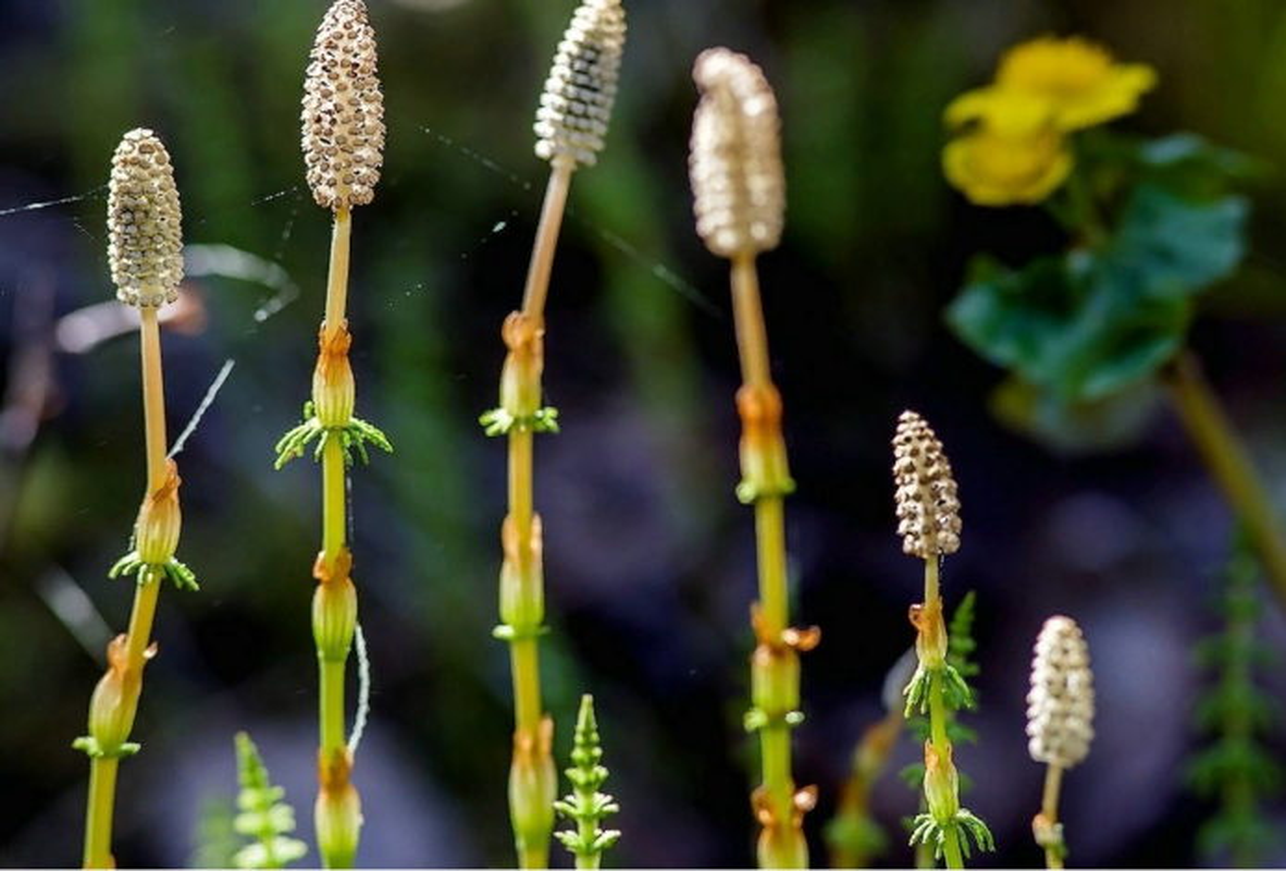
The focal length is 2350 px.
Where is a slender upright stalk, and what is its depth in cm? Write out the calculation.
Pixel: (546, 237)
Edges: (531, 318), (563, 154)
Span in pixels = √((563 - 531)² + (318 - 154)²) = 167 px
Physical span ≈ 2.2 cm
Depth = focal length · physical span / span in pixels = 2350 · 2.2 / 167 = 31.0 cm
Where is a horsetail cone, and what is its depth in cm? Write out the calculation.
Pixel: (737, 158)
Edges: (726, 49), (744, 254)
Span in pixels = √((744 - 726)² + (254 - 49)²) = 206 px
Physical span ≈ 2.4 cm
Depth = focal length · physical span / span in pixels = 2350 · 2.4 / 206 = 27.4 cm
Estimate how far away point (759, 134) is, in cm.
26.8
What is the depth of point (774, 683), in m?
0.30
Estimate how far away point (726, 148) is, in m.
0.27
